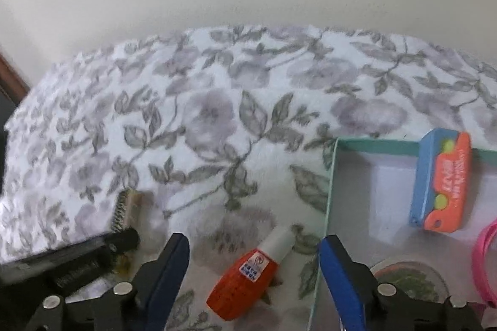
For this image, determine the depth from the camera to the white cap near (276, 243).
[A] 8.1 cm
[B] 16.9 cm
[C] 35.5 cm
[B] 16.9 cm
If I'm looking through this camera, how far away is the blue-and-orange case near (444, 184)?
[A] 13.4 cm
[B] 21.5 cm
[A] 13.4 cm
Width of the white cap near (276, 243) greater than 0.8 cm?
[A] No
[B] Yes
[B] Yes
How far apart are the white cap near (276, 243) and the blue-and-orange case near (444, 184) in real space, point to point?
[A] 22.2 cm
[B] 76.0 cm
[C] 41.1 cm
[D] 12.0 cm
[D] 12.0 cm
